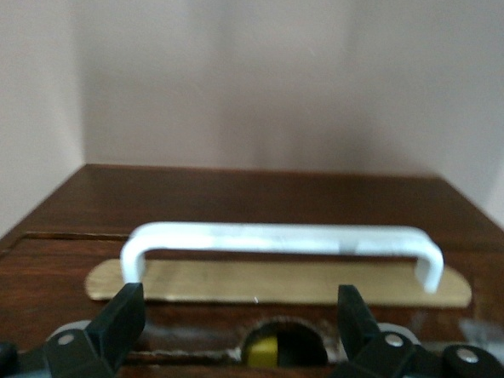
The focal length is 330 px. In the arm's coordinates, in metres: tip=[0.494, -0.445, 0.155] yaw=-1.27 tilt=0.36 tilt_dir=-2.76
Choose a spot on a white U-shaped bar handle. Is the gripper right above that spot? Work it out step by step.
White U-shaped bar handle: at (260, 237)
Spot straight below the gripper: (241, 286)
Offset right in the image ≈ 0.010 m
Offset up in the image ≈ 0.030 m
Image right, in the arm's axes = (cos(yaw), sin(yaw)) = (cos(-1.27), sin(-1.27)) = (0.296, -0.955)
Image up, in the arm's axes = (-sin(yaw), cos(yaw)) = (0.955, 0.296)
Move = offset right · image right + offset up · image up = 0.010 · (0.296, -0.955) + 0.030 · (0.955, 0.296) = (0.032, -0.001) m
New position = tip + move = (0.494, -0.445) + (0.032, -0.001) = (0.526, -0.446) m
Distance to move = √(0.032² + (-0.001)²) = 0.032 m
Lined up (within 0.02 m)? 0.032 ≥ 0.02, so no
